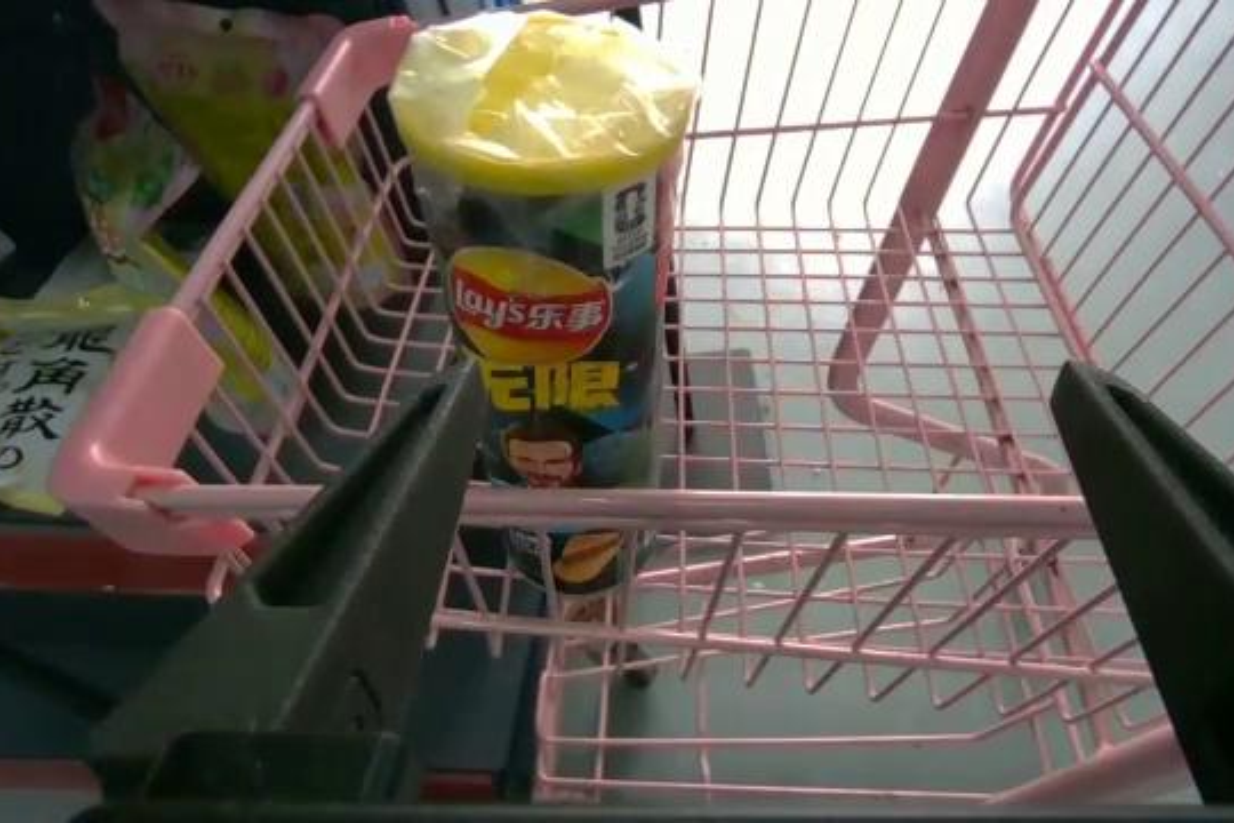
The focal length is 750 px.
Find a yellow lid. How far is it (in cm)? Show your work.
Pixel: (540, 99)
Opposite edges: (391, 102), (693, 102)
Span in the image = 693 − 391 = 302 px
Real span ≈ 6.4 cm
Depth = focal length × real span / span in the image = 750 × 6.4 / 302 = 15.9 cm
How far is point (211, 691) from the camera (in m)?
0.066
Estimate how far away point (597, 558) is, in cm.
28.0
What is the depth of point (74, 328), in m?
0.513
